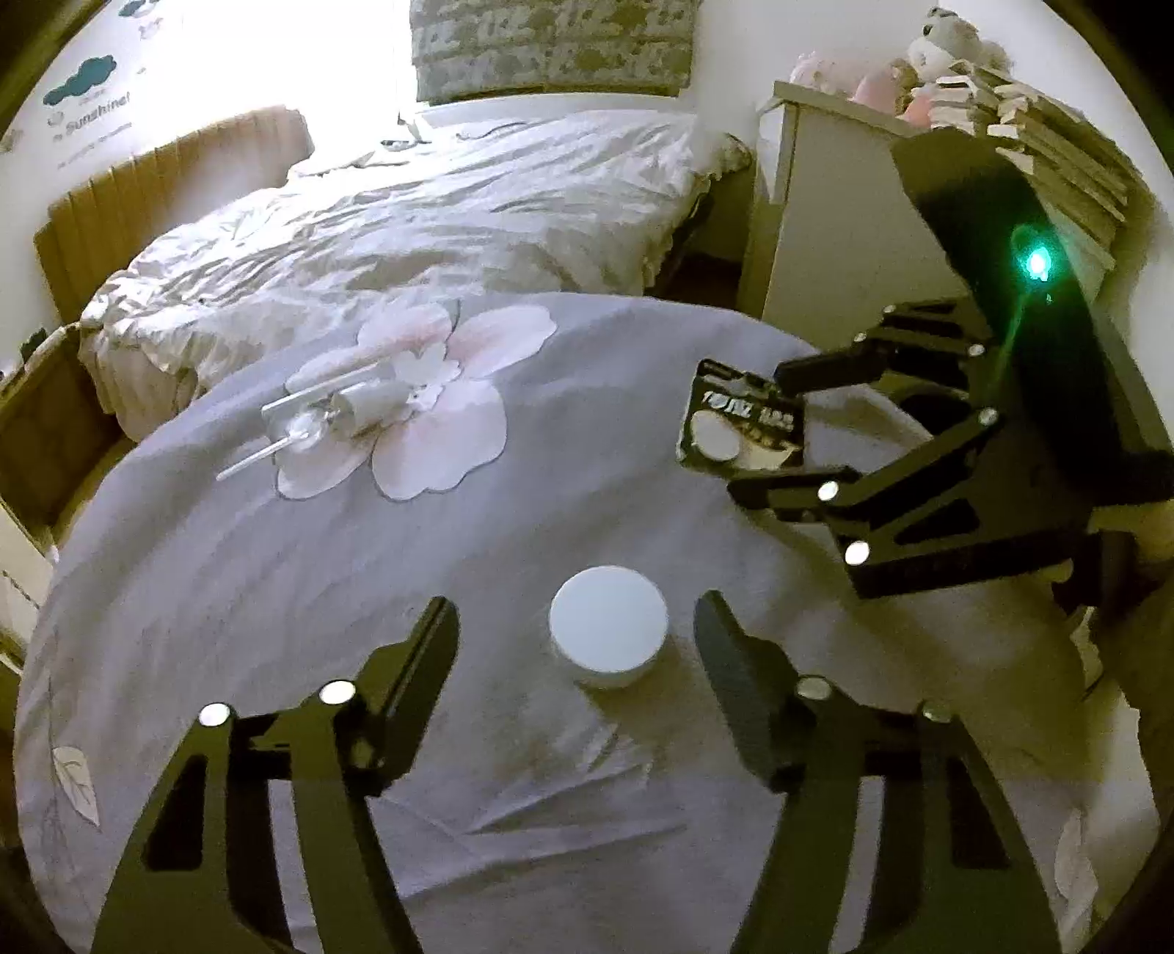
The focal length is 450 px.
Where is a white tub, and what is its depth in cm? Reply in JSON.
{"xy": [610, 635], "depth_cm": 12.5}
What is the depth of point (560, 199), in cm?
74.0
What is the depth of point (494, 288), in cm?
46.2
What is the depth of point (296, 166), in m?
1.545
